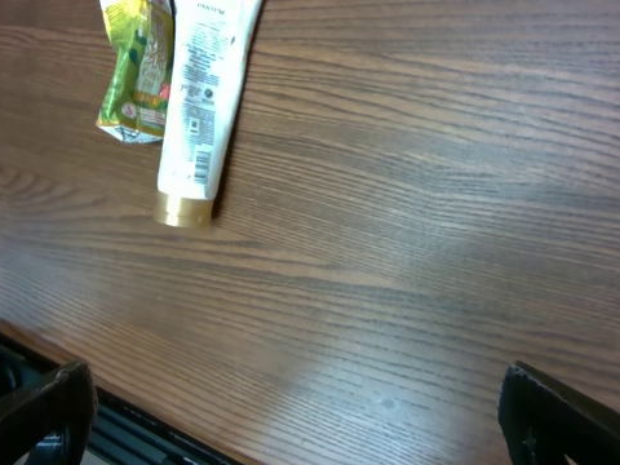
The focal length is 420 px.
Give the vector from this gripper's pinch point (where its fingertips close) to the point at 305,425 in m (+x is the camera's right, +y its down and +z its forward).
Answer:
(0.000, 0.129, 0.259)

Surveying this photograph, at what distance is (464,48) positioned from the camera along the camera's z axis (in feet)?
0.952

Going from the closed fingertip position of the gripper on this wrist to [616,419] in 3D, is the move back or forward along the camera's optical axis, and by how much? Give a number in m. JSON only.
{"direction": "back", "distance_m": 0.026}

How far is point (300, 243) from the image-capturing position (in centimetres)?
34.6

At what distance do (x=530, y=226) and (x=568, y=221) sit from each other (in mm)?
22

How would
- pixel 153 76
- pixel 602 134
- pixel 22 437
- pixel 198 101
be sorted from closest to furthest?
pixel 22 437
pixel 602 134
pixel 198 101
pixel 153 76

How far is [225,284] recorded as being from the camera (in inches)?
14.80

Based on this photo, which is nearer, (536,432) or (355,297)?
(536,432)

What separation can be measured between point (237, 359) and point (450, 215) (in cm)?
22.2

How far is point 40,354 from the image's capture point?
0.478 m

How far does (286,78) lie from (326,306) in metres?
0.189

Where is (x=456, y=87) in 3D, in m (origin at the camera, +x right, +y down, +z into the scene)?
(0.102, -0.101, 0.294)

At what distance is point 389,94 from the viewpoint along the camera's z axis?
31.1 centimetres

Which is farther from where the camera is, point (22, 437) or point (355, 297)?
point (355, 297)

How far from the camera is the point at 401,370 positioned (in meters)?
0.321

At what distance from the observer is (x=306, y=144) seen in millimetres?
338

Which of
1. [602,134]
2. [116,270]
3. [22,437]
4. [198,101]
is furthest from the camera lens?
[116,270]

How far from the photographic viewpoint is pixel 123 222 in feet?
1.371

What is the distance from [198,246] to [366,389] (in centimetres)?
19.2

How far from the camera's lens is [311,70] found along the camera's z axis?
1.090ft

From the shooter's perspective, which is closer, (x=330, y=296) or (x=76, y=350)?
(x=330, y=296)

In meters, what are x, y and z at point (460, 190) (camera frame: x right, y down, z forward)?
(0.105, -0.029, 0.297)

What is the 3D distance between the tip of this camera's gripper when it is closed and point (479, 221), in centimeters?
23.7

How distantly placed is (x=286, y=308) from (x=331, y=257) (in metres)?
0.060

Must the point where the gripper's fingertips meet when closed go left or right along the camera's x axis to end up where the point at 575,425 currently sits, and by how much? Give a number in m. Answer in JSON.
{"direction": "right", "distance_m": 0.049}

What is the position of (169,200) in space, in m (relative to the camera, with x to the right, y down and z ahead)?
(-0.113, -0.026, 0.334)

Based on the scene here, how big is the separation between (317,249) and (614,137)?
0.211 metres
